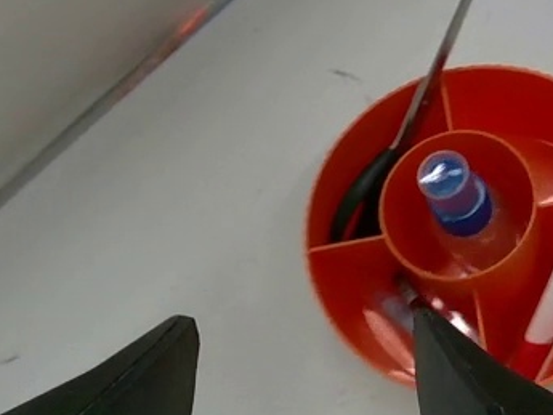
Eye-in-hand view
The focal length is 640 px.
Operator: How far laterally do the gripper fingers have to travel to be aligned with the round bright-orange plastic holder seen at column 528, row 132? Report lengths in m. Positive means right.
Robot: +0.103
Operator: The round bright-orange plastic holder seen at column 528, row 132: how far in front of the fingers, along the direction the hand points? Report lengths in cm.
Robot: 15.7
